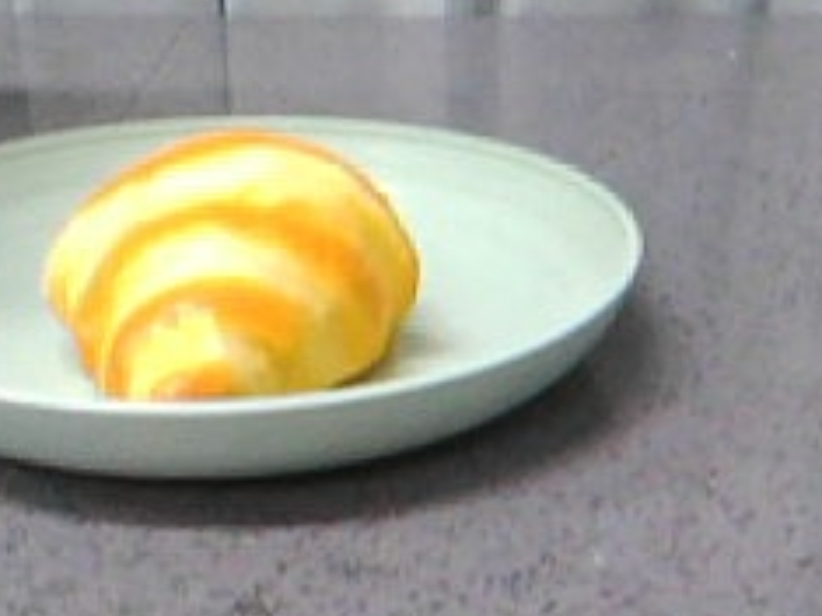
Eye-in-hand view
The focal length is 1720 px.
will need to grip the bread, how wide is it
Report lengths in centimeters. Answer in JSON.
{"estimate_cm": 8.3}
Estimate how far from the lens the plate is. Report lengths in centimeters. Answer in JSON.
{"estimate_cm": 43.0}
